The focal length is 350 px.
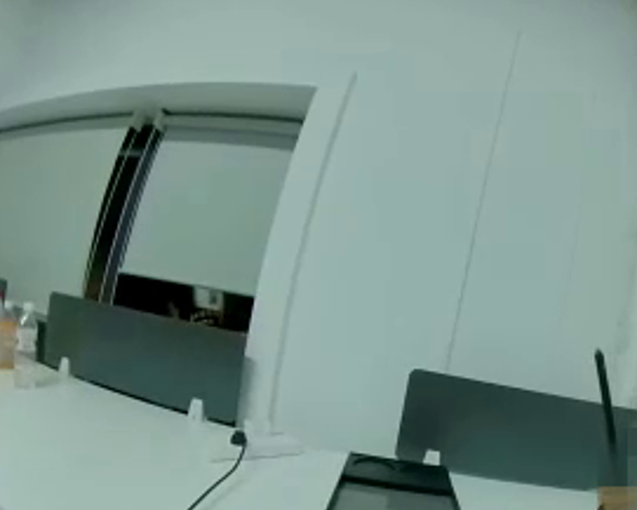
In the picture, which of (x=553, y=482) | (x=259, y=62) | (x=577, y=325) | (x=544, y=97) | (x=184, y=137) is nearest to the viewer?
(x=553, y=482)

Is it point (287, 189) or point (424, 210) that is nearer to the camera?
point (424, 210)

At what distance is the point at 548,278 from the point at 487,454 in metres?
0.530

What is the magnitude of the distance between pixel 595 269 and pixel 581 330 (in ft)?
0.639

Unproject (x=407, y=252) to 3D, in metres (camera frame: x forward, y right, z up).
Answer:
(0.990, 0.242, 0.012)

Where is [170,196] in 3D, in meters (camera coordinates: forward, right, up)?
(1.494, -0.574, 0.235)

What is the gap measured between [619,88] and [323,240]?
1.141m

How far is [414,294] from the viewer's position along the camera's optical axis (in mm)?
955

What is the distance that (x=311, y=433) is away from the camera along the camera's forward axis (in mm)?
944

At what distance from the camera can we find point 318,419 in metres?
0.948

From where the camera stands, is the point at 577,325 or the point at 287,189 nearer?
the point at 577,325

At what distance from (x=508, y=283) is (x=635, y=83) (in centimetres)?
93.4

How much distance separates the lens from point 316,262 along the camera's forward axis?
105.9 cm

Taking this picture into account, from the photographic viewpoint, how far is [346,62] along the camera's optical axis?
47.92 inches

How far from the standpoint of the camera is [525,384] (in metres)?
0.800

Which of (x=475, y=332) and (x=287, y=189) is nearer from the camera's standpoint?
(x=475, y=332)

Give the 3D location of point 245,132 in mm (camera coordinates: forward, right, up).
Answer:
(1461, -286, 461)

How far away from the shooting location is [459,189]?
99.7 cm

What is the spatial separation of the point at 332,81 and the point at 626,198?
100.1 centimetres

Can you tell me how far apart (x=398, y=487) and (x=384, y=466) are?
0.256ft

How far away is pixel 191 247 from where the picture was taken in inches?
55.40

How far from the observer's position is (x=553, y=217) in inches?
35.31

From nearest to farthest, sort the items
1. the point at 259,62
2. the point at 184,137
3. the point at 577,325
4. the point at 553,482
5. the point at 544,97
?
1. the point at 553,482
2. the point at 577,325
3. the point at 544,97
4. the point at 259,62
5. the point at 184,137
